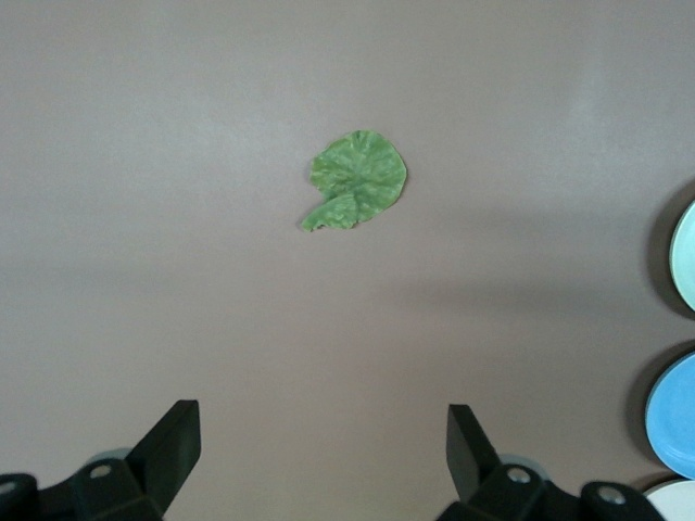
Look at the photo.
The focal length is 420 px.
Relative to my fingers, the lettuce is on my right.
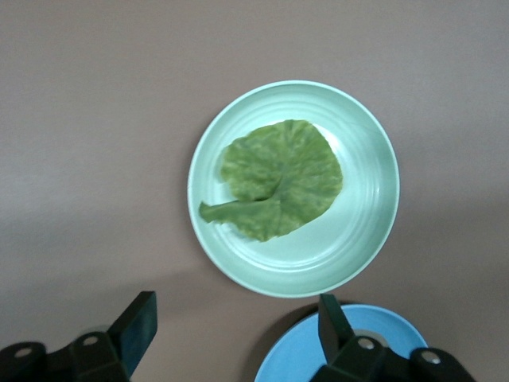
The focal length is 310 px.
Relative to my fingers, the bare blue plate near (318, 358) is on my right.
